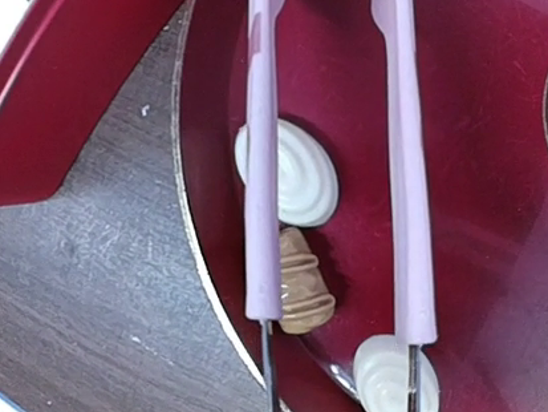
Q1. Is it the surface at (47, 241) or the surface at (360, 404) that's closer to the camera?
A1. surface at (360, 404)

Q2. distance camera the surface at (104, 330)
Use centimetres.
A2. 16.9

Q3. Which is the more distant of the surface at (136, 173) and the surface at (189, 44)?
A3. surface at (136, 173)

Q4. Distance of the surface at (430, 166) from the lens? Use centimetres.
A4. 13.6

